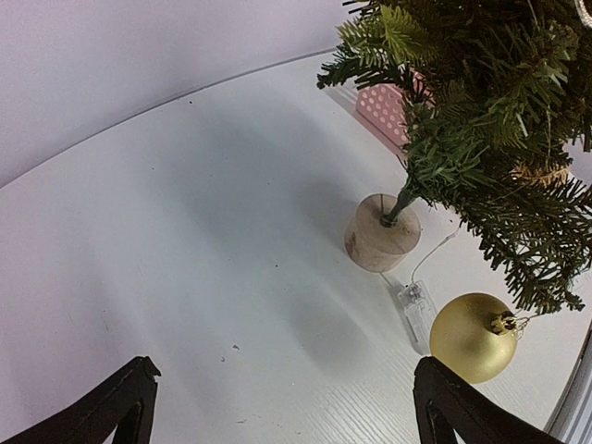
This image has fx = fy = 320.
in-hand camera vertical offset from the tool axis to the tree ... up 0.09 metres
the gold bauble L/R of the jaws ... right
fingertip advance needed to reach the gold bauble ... 0.04 metres
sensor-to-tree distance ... 0.10 metres
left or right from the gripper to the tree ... right
